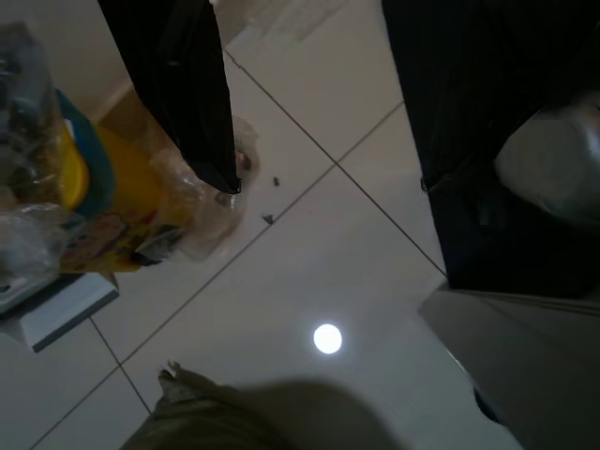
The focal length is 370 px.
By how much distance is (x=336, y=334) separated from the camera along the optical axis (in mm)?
679

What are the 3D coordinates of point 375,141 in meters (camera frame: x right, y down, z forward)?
(0.137, -0.170, 0.684)

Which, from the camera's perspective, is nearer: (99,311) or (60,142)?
(60,142)

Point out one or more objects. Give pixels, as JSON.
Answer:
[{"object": "smooth pale grey panel", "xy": [525, 366]}]

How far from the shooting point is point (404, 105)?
677 mm

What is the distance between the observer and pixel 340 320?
67.8cm

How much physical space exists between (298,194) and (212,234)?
18.1cm

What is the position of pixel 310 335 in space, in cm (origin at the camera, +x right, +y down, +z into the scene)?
(1.8, 19.1, 69.2)

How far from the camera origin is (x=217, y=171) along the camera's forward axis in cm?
9.7

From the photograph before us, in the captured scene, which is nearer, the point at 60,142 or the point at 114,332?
the point at 60,142

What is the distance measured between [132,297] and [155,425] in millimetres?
265

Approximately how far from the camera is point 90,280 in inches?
29.36

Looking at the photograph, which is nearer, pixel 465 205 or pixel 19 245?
pixel 19 245

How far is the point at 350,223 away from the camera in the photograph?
0.68 m

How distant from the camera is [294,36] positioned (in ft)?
2.38

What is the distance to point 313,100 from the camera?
71.3cm

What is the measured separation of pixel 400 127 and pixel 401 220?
0.566 feet

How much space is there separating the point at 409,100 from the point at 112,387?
0.83m
